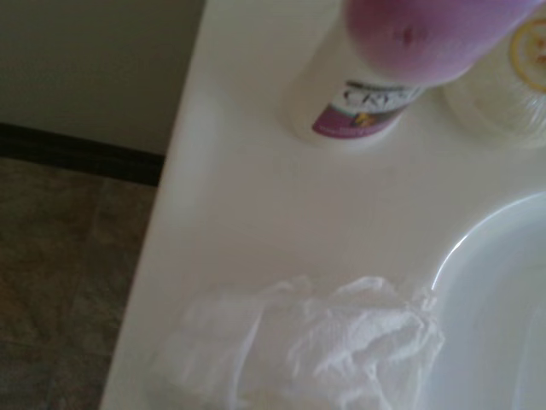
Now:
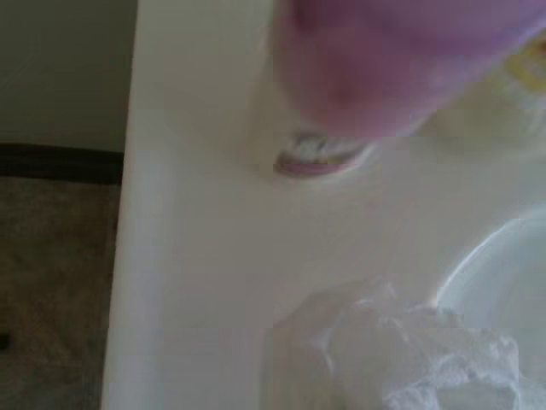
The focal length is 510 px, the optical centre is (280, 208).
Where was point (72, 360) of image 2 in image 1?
[38, 342]
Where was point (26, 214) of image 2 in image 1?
[16, 191]
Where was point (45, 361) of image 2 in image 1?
[11, 339]
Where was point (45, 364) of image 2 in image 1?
[10, 342]
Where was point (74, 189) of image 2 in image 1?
[67, 173]
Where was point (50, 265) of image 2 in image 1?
[31, 244]
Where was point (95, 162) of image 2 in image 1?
[92, 150]
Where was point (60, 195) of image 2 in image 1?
[52, 177]
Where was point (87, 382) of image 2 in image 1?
[49, 366]
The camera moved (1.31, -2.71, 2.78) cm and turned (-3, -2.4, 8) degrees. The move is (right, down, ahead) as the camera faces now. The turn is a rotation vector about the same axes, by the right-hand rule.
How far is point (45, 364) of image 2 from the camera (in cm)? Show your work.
Match in image 1: (10, 342)
Lens distortion: small
Corrected for the turn = (10, 342) rotated by (3, 2.4, -8) degrees = (59, 345)
Disparity in y = 345 - 364 = -19 px
Pixels from centre = 345 - 208 = 137 px
Depth = (focal length · move down - pixels from centre · move ahead) / disparity = (510 · (-2.71) - 137 · 2.78) / (-19) = (-1382.1 - 380.86) / (-19) = -1762.96 / (-19) = 92.8 cm
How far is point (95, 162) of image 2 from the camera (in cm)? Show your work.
Match in image 1: (92, 150)
Lens distortion: small
Corrected for the turn = (92, 150) rotated by (3, 2.4, -8) degrees = (107, 149)
Disparity in y = 149 - 162 = -13 px
Pixels from centre = 149 - 208 = -59 px
Depth = (focal length · move down - pixels from centre · move ahead) / disparity = (510 · (-2.71) - (-59) · 2.78) / (-13) = (-1382.1 - (-164.02)) / (-13) = -1218.08 / (-13) = 93.7 cm
